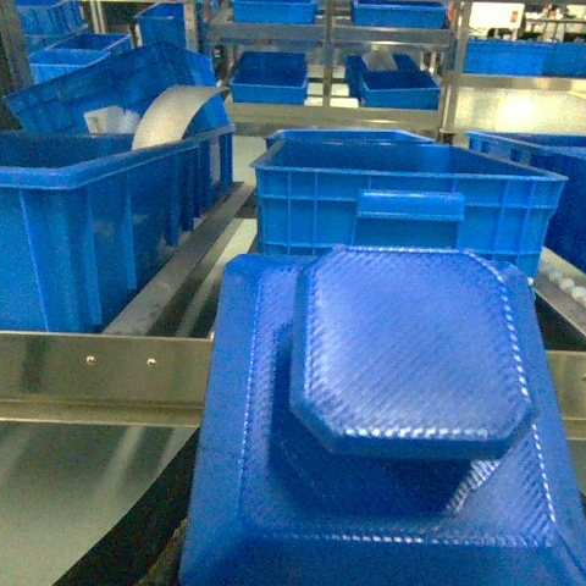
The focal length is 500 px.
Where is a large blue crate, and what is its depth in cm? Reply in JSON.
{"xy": [325, 194], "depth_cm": 50.5}
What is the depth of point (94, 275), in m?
0.457
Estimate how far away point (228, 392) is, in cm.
6.3
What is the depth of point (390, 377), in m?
0.060
